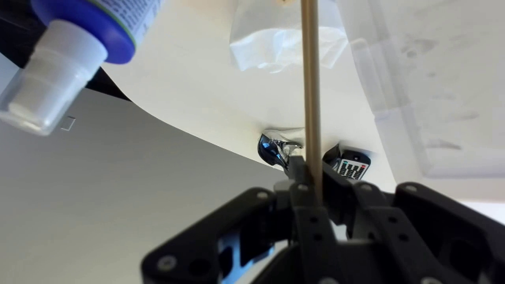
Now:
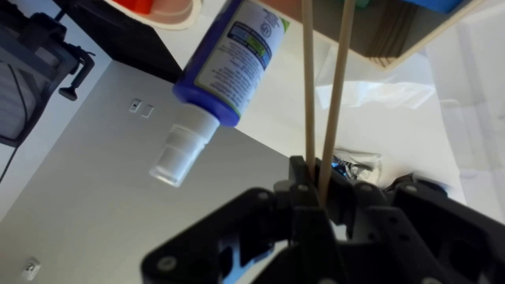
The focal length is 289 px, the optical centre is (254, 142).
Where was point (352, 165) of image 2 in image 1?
[283, 145]
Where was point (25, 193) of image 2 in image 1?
out of view
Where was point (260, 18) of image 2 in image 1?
out of view
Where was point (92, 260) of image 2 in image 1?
out of view
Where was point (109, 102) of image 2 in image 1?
hidden
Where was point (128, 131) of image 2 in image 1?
[45, 145]
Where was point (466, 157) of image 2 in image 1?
[377, 96]
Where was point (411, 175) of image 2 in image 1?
[337, 146]
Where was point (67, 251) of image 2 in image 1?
out of view
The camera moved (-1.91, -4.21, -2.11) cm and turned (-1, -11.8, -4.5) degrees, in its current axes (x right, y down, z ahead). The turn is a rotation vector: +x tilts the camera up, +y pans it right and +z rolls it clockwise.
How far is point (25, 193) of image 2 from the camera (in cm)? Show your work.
In image 1: out of view, so can't triangulate
Depth by eye ≈ 294.2 cm
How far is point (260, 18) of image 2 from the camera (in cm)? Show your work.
In image 1: out of view, so can't triangulate
Depth by eye ≈ 18.0 cm
